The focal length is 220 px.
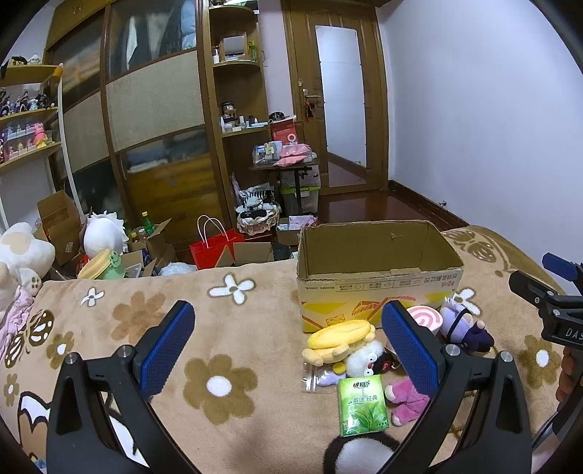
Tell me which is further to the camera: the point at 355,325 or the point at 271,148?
the point at 271,148

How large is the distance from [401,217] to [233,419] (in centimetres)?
177.8

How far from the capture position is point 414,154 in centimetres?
166.3

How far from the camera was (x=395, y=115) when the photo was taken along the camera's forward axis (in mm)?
1740

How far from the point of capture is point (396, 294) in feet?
0.88

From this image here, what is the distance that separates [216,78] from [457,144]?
168.2cm

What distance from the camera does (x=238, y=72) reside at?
1.12 metres

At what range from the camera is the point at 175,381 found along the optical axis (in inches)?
9.81

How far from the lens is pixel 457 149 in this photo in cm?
114.8

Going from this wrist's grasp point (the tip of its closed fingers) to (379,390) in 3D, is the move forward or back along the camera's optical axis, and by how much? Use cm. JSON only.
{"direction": "forward", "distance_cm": 6.9}

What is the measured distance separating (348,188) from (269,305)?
1.94m

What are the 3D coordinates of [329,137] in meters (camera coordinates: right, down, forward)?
(0.373, -0.916, 1.873)

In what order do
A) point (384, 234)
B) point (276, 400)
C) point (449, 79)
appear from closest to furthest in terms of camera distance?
point (276, 400) → point (384, 234) → point (449, 79)

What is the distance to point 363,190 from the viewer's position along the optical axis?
7.080 feet

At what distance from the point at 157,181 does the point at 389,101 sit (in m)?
2.10

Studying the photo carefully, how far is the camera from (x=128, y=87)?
84.9cm

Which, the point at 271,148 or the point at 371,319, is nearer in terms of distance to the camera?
the point at 371,319

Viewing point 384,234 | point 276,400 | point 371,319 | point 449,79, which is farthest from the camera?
point 449,79

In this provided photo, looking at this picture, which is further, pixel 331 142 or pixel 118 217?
pixel 331 142

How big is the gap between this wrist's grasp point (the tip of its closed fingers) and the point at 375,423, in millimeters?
193

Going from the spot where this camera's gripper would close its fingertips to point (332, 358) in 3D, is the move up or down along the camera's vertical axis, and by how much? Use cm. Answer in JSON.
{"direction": "down", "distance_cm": 10.5}

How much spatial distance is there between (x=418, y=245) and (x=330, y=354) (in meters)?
0.28

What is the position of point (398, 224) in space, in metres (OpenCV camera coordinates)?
(0.198, -0.025, 0.370)

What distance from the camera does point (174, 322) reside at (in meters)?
0.08

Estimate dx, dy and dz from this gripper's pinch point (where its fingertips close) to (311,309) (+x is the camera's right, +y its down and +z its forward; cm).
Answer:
(3.2, 6.3, 16.6)

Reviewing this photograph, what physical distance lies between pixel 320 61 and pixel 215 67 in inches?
42.17

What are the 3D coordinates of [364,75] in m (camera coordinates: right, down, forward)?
(0.694, -1.487, 1.568)
